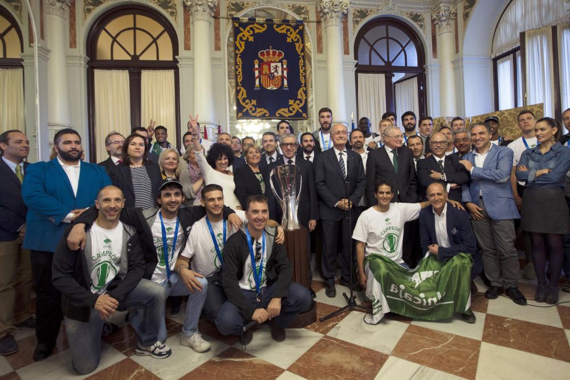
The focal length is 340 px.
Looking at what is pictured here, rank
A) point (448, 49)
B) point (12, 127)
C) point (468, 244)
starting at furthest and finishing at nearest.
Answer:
point (448, 49)
point (12, 127)
point (468, 244)

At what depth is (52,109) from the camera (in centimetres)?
604

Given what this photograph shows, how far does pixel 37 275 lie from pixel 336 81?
19.8 feet

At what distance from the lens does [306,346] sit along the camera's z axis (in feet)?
6.63

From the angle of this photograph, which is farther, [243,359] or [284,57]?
[284,57]

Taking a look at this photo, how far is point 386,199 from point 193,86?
17.3 feet

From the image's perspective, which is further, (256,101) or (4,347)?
(256,101)

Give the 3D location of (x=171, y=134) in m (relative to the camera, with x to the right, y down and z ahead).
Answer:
(-2.31, -1.12, 6.90)

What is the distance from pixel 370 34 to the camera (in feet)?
25.1

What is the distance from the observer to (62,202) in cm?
208

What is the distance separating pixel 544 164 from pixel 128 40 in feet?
23.6

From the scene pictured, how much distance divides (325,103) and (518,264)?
5184 millimetres

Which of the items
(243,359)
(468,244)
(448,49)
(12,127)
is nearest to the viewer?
(243,359)

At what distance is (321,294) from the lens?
283cm

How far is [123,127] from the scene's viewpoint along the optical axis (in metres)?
6.86

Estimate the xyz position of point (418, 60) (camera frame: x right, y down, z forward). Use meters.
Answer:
(3.07, -2.97, 7.81)

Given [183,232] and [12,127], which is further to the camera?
[12,127]

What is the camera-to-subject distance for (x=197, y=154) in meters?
2.71

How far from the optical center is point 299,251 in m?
2.43

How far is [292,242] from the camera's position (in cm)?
241

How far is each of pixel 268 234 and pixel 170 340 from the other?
915 mm

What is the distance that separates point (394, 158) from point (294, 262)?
4.33 ft

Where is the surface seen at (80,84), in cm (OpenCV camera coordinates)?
(-387, -200, 642)
